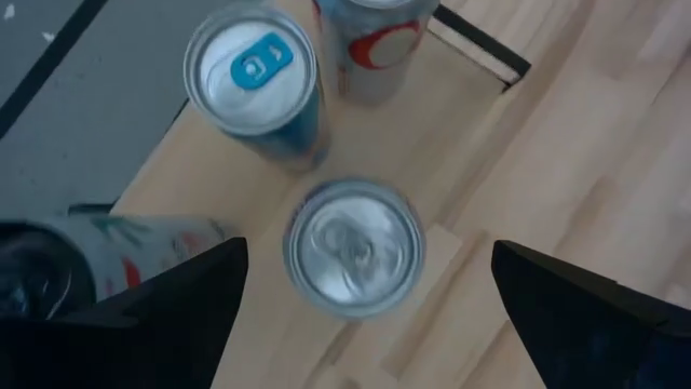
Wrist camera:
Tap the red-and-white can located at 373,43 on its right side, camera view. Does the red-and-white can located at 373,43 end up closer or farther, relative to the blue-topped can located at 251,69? Closer
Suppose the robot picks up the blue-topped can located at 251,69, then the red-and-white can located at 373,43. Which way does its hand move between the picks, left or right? Right
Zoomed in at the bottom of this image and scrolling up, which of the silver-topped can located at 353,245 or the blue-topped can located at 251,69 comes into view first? The silver-topped can
